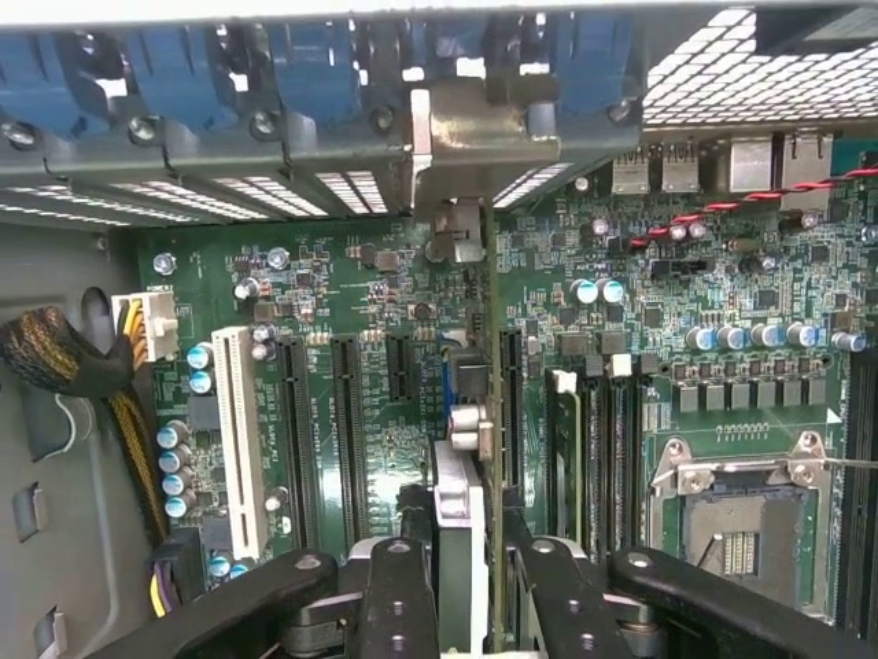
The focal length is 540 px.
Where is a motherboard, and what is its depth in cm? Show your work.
Pixel: (675, 367)
Opposite edges: (155, 401), (848, 401)
Apparent span = 848 − 155 = 693 px
True span ≈ 27.7 cm
Distance = focal length × true span / apparent span = 540 × 27.7 / 693 = 21.6 cm
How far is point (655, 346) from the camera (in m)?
0.212
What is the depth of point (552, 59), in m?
0.082
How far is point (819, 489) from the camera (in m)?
0.221
